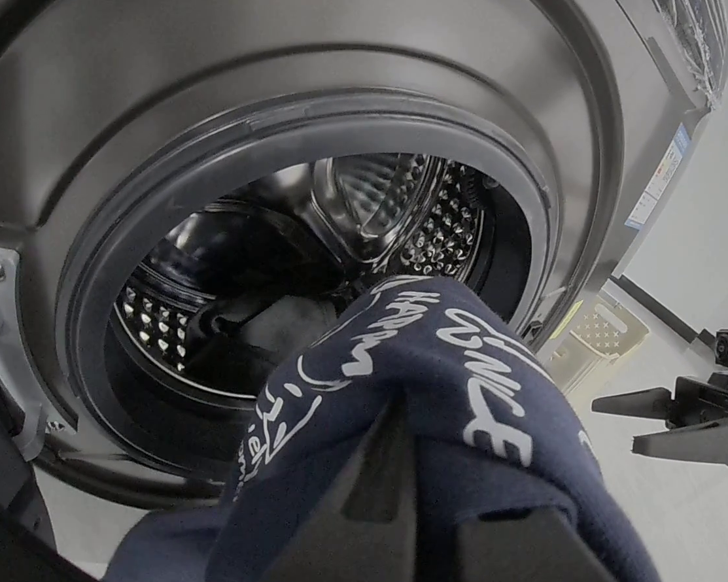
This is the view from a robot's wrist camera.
How much distance separates the camera from pixel [235, 55]?
1) 8.8 cm
2) 4.8 cm
3) 16.2 cm
1) 8.8 cm
Pixel [686, 410] further away than pixel [587, 252]?
1) Yes
2) No
2) No
Tell me the distance from the camera to pixel [634, 62].
1) 12.5 cm
2) 27.4 cm
3) 18.5 cm
4) 8.5 cm
1) 12.5 cm
